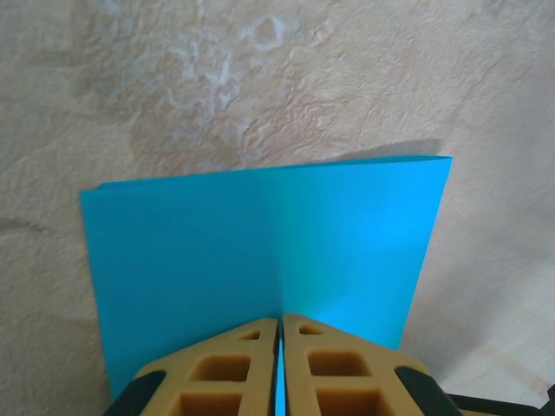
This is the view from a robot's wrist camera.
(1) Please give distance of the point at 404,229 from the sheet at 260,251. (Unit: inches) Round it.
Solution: It's about 2 inches.
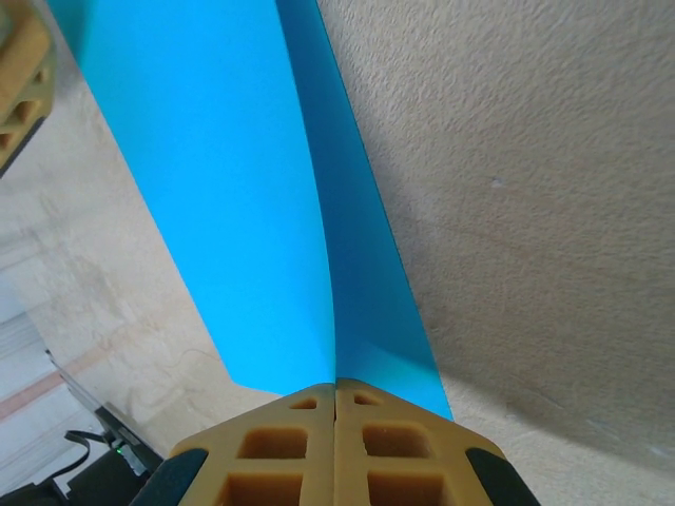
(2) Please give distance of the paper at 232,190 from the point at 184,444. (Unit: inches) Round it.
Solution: It's about 3 inches.
